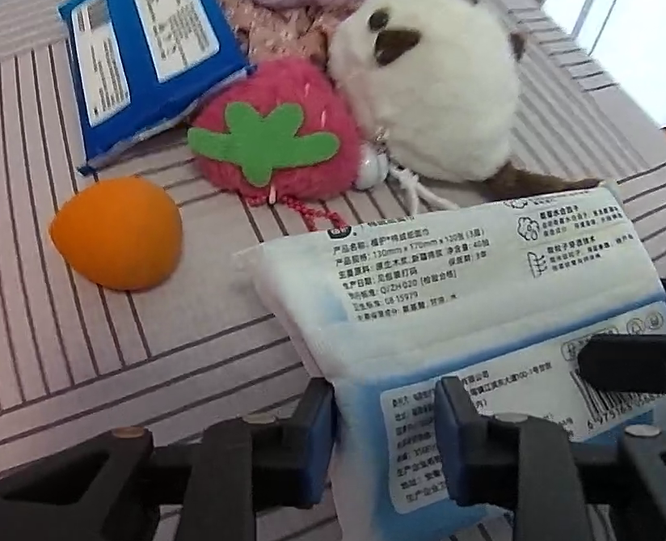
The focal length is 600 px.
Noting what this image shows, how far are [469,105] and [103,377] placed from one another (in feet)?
0.552

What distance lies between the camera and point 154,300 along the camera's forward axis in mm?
218

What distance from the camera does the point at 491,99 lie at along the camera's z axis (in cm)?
22.3

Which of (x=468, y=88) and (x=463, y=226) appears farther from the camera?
(x=468, y=88)

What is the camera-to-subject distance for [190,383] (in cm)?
20.2

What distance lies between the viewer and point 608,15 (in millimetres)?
834

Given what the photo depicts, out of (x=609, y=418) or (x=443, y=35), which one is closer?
(x=609, y=418)

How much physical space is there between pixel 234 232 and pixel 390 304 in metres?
0.092

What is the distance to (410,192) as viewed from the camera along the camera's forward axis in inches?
9.68

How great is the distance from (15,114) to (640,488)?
0.293m

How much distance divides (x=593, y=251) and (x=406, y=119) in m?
0.088

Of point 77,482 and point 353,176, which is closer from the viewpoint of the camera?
point 77,482

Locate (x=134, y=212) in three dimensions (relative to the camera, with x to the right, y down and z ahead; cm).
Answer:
(-6.8, -1.9, 19.8)

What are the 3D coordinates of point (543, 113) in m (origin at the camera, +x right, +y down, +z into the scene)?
(0.108, -0.081, 0.291)

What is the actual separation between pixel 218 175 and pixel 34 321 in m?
0.093

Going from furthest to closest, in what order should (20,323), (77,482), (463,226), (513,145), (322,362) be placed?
(513,145)
(20,323)
(463,226)
(322,362)
(77,482)

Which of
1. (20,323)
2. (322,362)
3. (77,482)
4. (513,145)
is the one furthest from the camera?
(513,145)

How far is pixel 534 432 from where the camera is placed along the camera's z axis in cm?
9.6

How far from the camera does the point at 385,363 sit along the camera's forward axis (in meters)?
0.157

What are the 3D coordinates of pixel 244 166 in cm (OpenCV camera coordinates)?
(-3.4, -4.0, 22.7)

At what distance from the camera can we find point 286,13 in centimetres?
27.8

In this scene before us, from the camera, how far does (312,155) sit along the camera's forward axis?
22.1 centimetres

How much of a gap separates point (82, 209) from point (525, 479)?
16.9 centimetres
